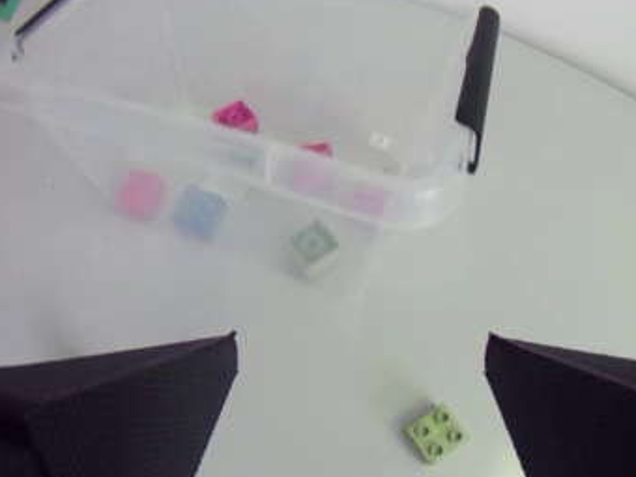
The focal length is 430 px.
How far from the camera would you say the spot at (47, 159) is? Tell me briefly.
=> About 382 mm from the camera.
With the spot at (330, 171) as zero, what's the depth of the spot at (225, 45)? Answer in a sentence.
=> It's 183 mm deeper.
Checking: how far is the spot at (433, 234) from the spot at (330, 171)? Answer in a sentence.
=> That's roughly 212 mm.
Find the distance between the spot at (433, 234) and the camera. Answer in a sentence.
=> It's roughly 342 mm from the lens.
